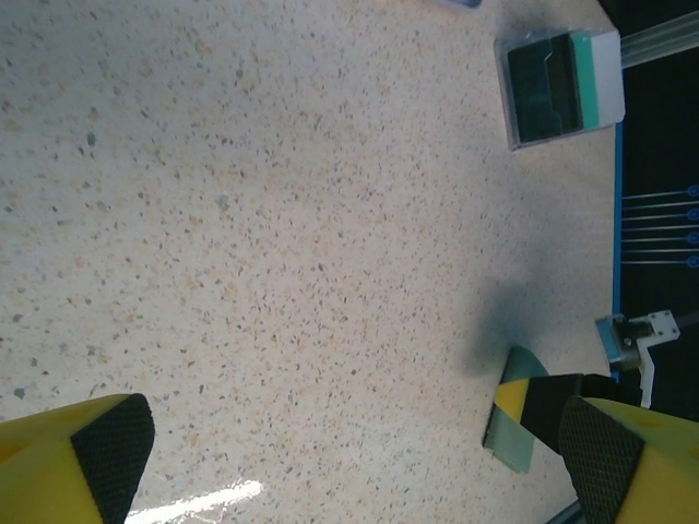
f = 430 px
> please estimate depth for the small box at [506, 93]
42.7 cm.
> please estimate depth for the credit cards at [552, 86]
40.7 cm.
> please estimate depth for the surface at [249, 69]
23.1 cm.
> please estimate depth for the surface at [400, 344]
31.3 cm.
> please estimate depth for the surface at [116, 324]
18.5 cm.
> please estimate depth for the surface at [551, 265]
49.7 cm.
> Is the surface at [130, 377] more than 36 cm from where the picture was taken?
Nope.
